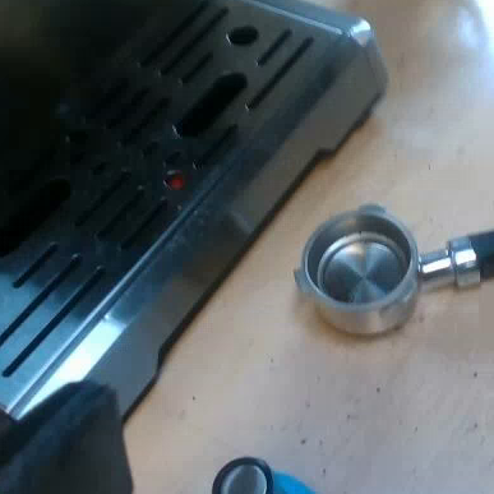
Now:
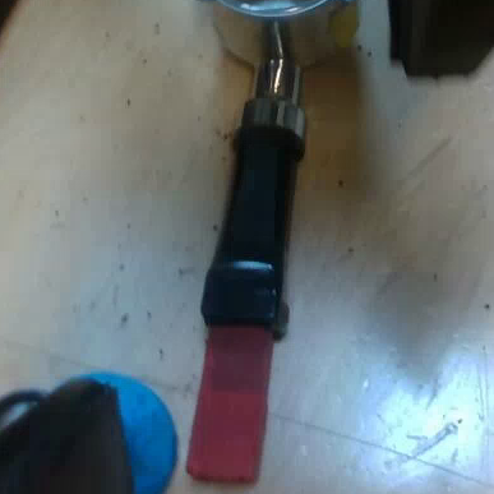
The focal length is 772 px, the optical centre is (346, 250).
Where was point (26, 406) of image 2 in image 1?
[252, 466]
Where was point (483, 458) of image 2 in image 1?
out of view
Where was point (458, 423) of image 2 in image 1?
out of view
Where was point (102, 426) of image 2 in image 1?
on the gripper
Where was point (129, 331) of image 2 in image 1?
[305, 451]
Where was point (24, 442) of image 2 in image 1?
on the gripper
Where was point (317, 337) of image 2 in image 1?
[440, 485]
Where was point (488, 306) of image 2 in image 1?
out of view
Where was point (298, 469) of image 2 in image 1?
out of view
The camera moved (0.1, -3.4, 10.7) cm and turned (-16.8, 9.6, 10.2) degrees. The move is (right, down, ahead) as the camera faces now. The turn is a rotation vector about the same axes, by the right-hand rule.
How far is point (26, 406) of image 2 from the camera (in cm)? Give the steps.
In image 1: (252, 466)
Lens distortion: small
With the camera's turn undone = (252, 466) rotated by (16.8, -9.6, -10.2) degrees = (143, 262)
Shift in y = 262 - 406 = -144 px
Pixels from centre = 262 - 250 = 12 px
Depth = (focal length * move down - pixels from centre * move ahead) / shift = (772 * (-3.4) - 12 * 10.7) / (-144) = (-2624.8 - 128.4) / (-144) = -2753.2 / (-144) = 19.1 cm
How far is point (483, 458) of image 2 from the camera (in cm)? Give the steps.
In image 1: out of view, so can't triangulate
Estimated depth ~ 26.0 cm
